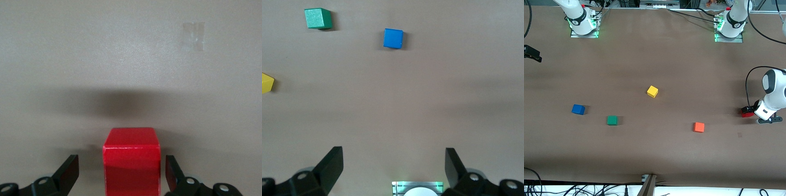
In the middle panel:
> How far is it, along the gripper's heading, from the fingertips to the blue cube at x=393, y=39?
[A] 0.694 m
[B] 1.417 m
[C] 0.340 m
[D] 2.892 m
C
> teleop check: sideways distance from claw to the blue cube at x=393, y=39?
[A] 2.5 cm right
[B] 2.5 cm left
B
